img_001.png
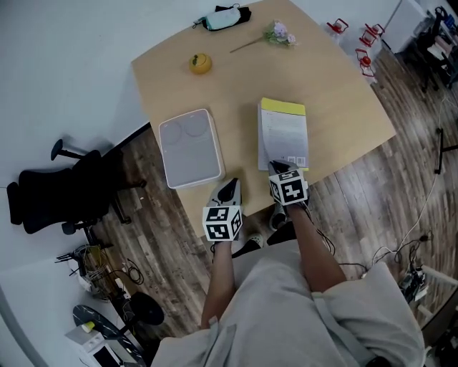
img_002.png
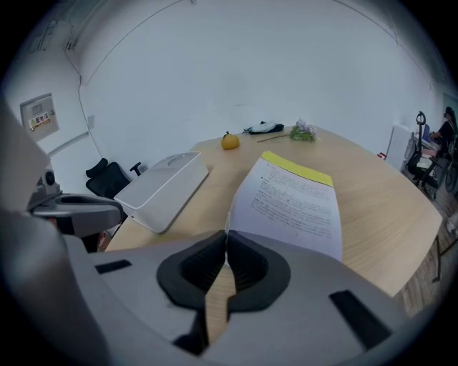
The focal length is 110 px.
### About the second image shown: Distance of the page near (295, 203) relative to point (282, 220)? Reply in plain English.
The distance is about 4.5 centimetres.

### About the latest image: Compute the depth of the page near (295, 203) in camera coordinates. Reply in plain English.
About 18.1 centimetres.

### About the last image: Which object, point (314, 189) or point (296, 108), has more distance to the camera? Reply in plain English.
Point (296, 108).

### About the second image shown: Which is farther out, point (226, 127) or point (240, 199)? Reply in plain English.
Point (226, 127).

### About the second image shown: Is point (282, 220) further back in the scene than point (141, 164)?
No

